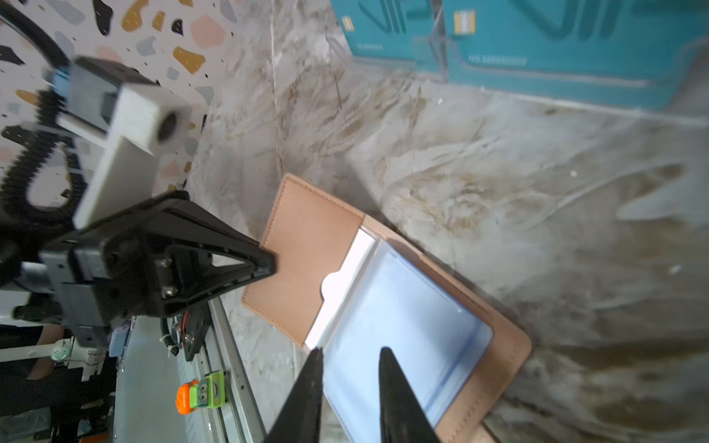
Operator: Please tell me the depth of the spot at pixel column 303, row 12 as seen from the camera. Report lengths in inches.
Robot: 11.3 inches
Operator: ok so the spot at pixel column 365, row 127 and the spot at pixel column 596, row 429, which one is further away from the camera in this shot
Robot: the spot at pixel column 365, row 127
Operator: what is distance of the spot at pixel column 347, row 168 to the camera
Report lengths in inches.
Robot: 7.6 inches
Operator: If you stretched a string from the spot at pixel column 303, row 12 straight to the spot at pixel column 347, row 168, how long would it be? Report lengths in inches.
Robot: 8.6 inches
